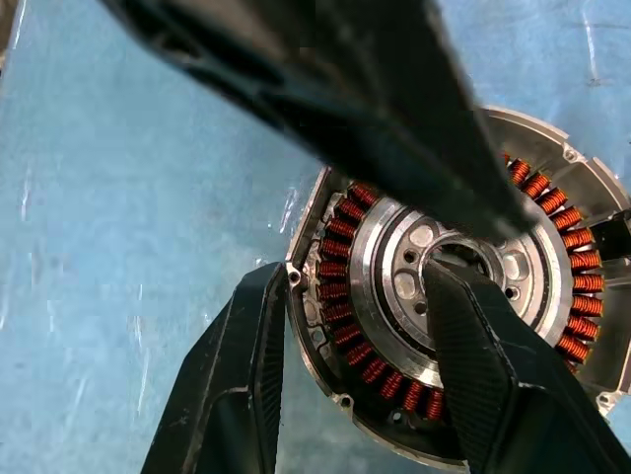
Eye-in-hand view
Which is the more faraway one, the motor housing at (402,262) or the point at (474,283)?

the motor housing at (402,262)

